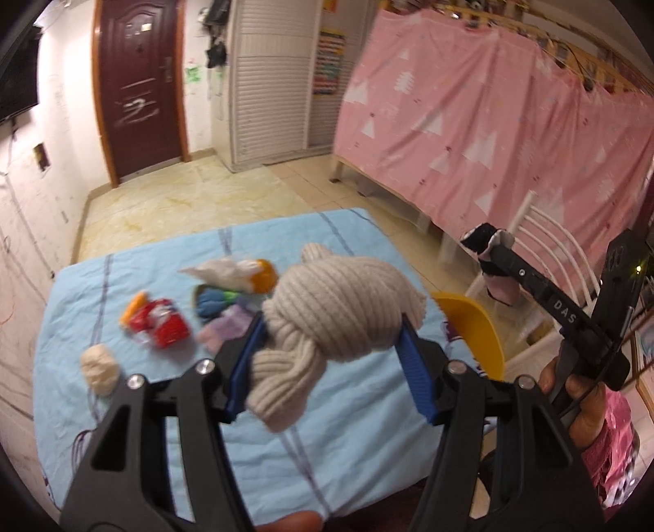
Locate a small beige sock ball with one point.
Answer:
(100, 368)

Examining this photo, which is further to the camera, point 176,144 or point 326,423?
point 176,144

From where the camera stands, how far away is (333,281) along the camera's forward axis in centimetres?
10.1

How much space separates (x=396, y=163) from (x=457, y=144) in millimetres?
432

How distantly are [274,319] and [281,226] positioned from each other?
0.968 ft

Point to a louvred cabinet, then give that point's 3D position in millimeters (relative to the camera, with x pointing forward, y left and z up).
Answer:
[274,82], at (1664, 467, 1445)

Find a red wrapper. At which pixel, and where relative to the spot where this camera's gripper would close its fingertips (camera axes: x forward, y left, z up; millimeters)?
(163, 325), offset (75, 167, -31)

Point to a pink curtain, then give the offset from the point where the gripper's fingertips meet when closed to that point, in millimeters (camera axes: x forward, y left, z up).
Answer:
[490,122], offset (886, -865, 772)

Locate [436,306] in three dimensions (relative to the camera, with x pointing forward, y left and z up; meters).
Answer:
(0.310, -0.139, -0.063)

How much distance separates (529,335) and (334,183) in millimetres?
1844

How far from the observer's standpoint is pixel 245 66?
55.80 inches

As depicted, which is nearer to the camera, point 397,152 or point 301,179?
point 397,152

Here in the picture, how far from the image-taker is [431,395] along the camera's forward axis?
0.07 m

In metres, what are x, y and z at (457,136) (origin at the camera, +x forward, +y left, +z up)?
(1.177, -0.713, 0.694)

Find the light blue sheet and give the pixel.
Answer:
(194, 364)

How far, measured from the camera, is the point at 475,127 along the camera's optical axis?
1089mm

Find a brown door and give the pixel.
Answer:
[138,82]

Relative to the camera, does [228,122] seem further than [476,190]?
Yes

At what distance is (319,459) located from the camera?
6.49 inches

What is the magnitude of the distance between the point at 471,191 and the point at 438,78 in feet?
2.35

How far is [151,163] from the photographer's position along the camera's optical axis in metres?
1.92

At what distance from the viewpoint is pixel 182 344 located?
0.23m

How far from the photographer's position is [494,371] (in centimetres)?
37.5
